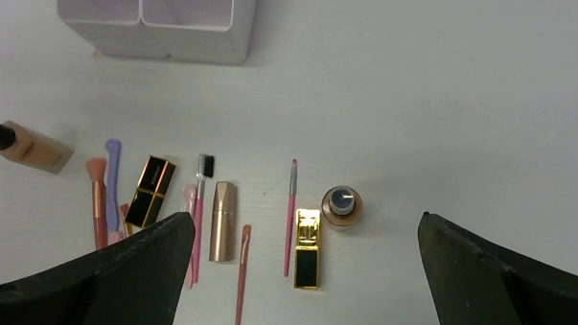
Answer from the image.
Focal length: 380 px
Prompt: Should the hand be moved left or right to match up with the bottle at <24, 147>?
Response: left

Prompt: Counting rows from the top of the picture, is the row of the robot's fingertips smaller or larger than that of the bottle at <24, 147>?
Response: larger

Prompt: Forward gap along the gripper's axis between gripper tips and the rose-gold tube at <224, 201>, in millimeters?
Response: 140 millimeters

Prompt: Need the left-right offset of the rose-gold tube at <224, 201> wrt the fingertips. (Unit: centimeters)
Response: left: 8.0 centimeters

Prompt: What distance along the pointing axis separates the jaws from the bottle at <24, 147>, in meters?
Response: 0.171 meters

